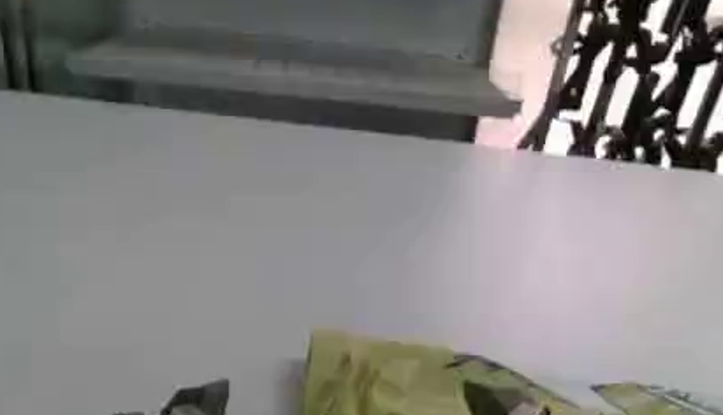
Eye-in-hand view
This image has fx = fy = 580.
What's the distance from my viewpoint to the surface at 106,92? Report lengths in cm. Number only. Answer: 140.5
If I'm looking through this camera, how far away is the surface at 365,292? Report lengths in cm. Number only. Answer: 36.1
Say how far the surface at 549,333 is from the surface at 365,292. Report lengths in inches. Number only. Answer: 4.4
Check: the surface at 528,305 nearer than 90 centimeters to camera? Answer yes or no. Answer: yes
